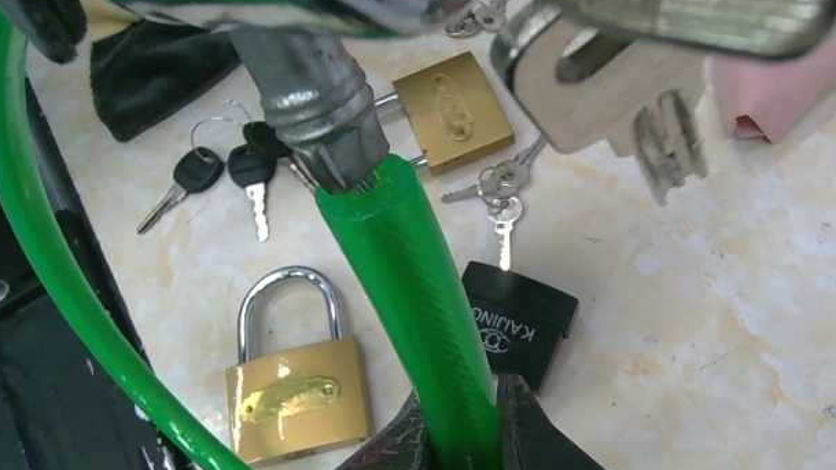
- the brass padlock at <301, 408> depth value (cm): 28
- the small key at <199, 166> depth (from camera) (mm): 348
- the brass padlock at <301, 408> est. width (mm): 67
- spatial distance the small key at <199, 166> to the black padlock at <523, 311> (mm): 219
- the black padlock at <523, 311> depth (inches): 11
